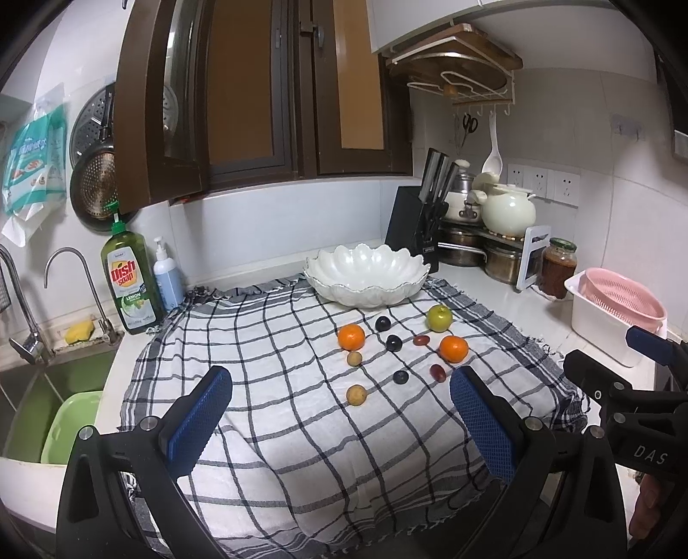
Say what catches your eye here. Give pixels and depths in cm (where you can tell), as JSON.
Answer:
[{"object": "white scalloped bowl", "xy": [366, 274], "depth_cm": 67.7}, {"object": "green tub", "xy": [69, 425]}, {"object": "checked cloth", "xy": [275, 387], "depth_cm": 34.9}, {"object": "knife block", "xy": [415, 231], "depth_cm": 63.5}, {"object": "green apple", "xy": [439, 317], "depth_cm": 43.3}, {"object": "sink", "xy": [39, 387]}]

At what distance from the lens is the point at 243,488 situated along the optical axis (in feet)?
0.673

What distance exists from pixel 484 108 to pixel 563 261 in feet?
1.602

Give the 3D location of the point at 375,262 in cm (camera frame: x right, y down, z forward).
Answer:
(9.2, -7.8, 69.5)

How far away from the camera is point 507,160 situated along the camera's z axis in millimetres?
636

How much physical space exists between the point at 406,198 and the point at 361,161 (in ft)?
0.756

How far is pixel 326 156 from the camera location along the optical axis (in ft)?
2.289

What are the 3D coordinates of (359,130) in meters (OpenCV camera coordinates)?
(0.058, -0.512, 0.721)

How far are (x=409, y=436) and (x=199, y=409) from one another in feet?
0.851

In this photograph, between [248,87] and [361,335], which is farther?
[248,87]

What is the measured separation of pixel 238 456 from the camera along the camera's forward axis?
241mm

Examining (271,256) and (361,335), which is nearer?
(361,335)

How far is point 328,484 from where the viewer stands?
0.216 m

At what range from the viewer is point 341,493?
206mm

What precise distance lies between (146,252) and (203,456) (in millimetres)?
441

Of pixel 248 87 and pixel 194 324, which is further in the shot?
pixel 248 87

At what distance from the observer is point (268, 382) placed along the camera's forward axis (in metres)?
0.356

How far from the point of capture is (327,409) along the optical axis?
31.2 centimetres
